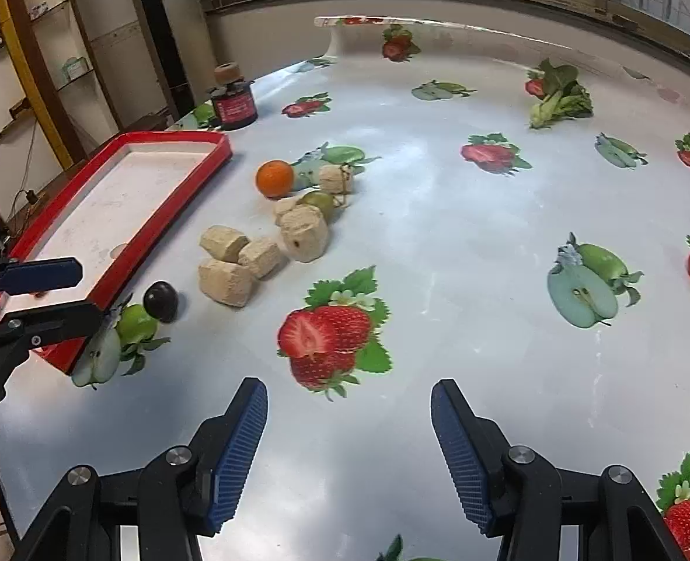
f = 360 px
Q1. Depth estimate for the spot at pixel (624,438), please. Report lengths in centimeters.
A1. Close to 14.9 centimeters.

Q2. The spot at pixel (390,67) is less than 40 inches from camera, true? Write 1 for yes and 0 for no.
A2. 1

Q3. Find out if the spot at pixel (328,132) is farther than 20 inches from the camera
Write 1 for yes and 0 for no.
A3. 0

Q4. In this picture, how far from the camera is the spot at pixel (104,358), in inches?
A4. Depth: 9.0 inches.

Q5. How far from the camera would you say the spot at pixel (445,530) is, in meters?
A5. Depth: 0.140 meters.

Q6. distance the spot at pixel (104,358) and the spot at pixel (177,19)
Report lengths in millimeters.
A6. Roughly 1976 millimeters in a straight line.

